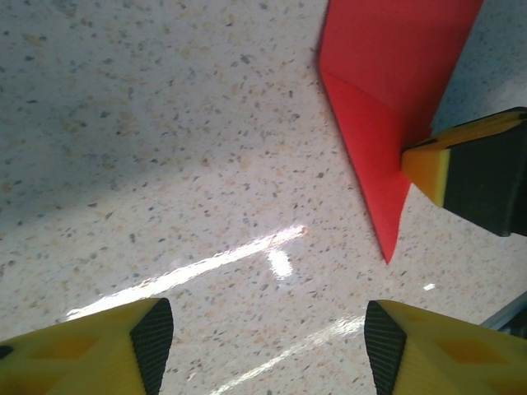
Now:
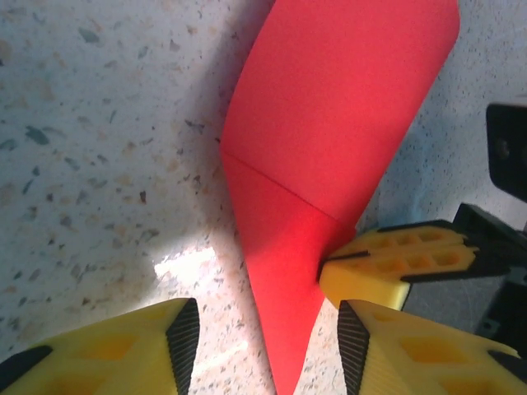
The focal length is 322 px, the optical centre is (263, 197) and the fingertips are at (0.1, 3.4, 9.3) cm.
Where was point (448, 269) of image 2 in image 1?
[490, 134]
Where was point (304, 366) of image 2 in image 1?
[398, 236]
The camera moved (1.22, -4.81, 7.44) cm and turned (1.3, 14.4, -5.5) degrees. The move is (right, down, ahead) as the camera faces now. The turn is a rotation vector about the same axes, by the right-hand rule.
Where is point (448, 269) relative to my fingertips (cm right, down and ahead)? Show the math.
Match in image 1: (490, 134)
Lens distortion: small
Corrected for the turn = (490, 134) rotated by (-1.3, -14.4, 5.5) degrees = (389, 165)
Parallax in y = 165 − 269 = -104 px
Pixels from centre = 165 − 197 = -32 px
Depth = (focal length × move down − pixels from centre × move ahead) ÷ parallax = (322 × (-4.81) − (-32) × 7.44) ÷ (-104) = (-1548.82 − (-238.08)) ÷ (-104) = -1310.74 ÷ (-104) = 12.6 cm
Right of the camera = (x − centre x) × depth ÷ focal length = (448 − 263) × 12.6 ÷ 322 = 7.2 cm
Down from the camera = (y − centre y) × depth ÷ focal length = (269 − 197) × 12.6 ÷ 322 = 2.8 cm
From the fingertips = (right, down, depth) − fingertips = (7.2, 2.8, 12.6) − (0.1, 3.4, 9.3) = (7.1, -0.6, 3.3) cm
Would closing now pinch that exact spot? no
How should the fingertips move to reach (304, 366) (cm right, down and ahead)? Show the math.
Match in image 1: (398, 236)
Lens distortion: small
Corrected for the turn = (398, 236) rotated by (-1.3, -14.4, 5.5) degrees = (306, 249)
Parallax in y = 249 − 366 = -117 px
Pixels from centre = 249 − 197 = 52 px
Depth = (focal length × move down − pixels from centre × move ahead) ÷ parallax = (322 × (-4.81) − 52 × 7.44) ÷ (-117) = (-1548.82 − 386.88) ÷ (-117) = -1935.7 ÷ (-117) = 16.5 cm
Right of the camera = (x − centre x) × depth ÷ focal length = (304 − 263) × 16.5 ÷ 322 = 2.1 cm
Down from the camera = (y − centre y) × depth ÷ focal length = (366 − 197) × 16.5 ÷ 322 = 8.7 cm
From the fingertips = (right, down, depth) − fingertips = (2.1, 8.7, 16.5) − (0.1, 3.4, 9.3) = (2.0, 5.3, 7.2) cm
Would closing now pinch that exact spot? no
